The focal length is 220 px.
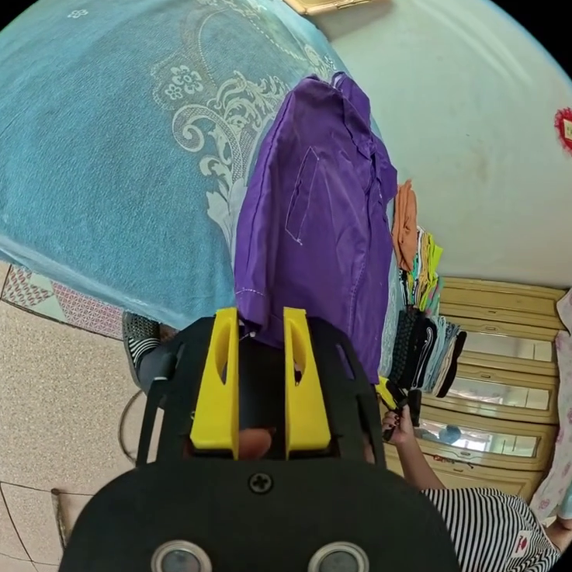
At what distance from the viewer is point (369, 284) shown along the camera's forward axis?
1.897 feet

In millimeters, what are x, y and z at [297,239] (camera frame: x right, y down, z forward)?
(17, -65, 301)

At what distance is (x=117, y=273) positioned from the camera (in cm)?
14.2

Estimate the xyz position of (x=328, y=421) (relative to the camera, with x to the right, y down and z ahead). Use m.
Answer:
(0.016, 0.045, 0.064)

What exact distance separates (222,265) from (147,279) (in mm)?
72

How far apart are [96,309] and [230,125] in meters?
0.66

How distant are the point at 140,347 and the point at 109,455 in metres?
0.49

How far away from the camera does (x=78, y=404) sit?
0.42 m

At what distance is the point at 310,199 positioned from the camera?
339 mm

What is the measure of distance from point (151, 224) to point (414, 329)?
4.456 feet

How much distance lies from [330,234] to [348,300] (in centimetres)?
15.4

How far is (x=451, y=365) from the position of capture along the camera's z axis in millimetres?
978

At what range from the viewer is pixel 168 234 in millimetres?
161

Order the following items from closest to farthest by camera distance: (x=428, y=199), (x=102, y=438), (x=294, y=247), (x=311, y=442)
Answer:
(x=311, y=442) < (x=294, y=247) < (x=102, y=438) < (x=428, y=199)

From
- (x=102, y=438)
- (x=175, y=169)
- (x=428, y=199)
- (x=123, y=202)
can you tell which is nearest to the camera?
(x=123, y=202)

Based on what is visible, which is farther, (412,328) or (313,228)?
(412,328)

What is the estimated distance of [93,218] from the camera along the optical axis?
11.2cm

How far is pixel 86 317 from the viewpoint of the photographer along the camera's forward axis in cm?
48.5

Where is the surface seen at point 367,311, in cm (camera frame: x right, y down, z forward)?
(22.2, 6.4, 56.8)

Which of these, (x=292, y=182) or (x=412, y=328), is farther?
(x=412, y=328)

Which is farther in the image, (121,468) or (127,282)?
(121,468)

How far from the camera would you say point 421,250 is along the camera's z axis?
117.5 centimetres

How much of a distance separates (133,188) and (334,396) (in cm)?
18.7
